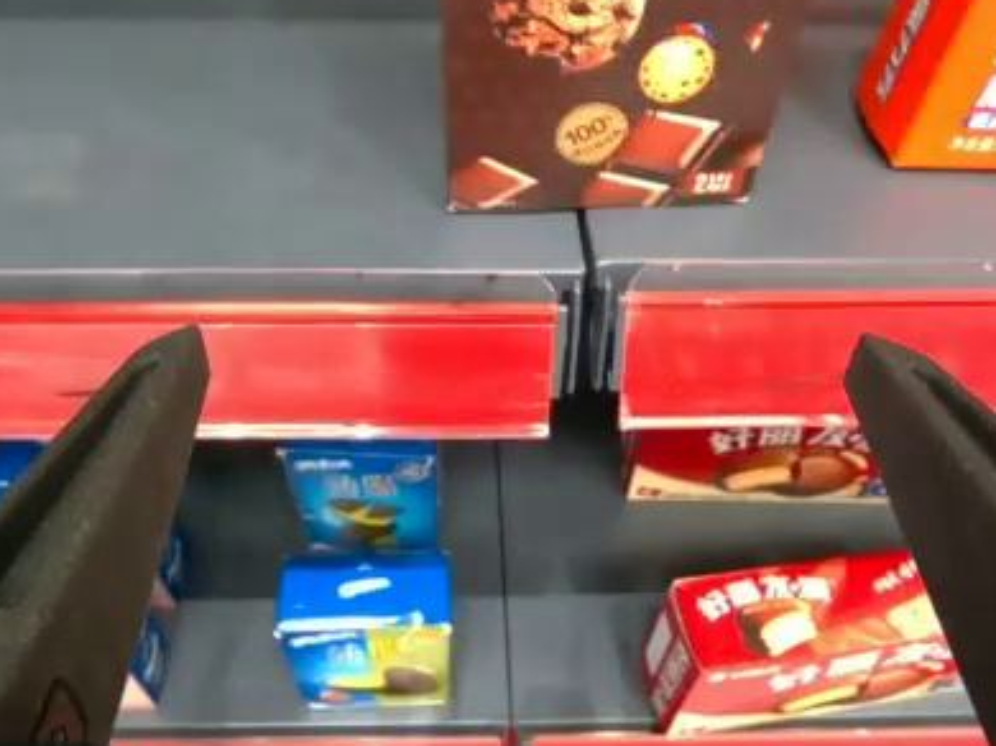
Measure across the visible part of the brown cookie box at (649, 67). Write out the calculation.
Physical size ≈ 8.4 cm
Edges: (443, 67), (785, 67)
Size in the image = 785 - 443 = 342 px
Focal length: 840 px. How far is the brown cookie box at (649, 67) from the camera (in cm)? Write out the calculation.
Distance = focal length · physical size / size in the image = 840 · 8.4 / 342 = 20.6 cm
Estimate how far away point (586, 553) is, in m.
0.570
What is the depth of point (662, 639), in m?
0.472
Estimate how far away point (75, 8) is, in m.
0.314
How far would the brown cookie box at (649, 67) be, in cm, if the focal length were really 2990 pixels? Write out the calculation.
Distance = focal length · physical size / size in the image = 2990 · 8.4 / 342 = 73.4 cm
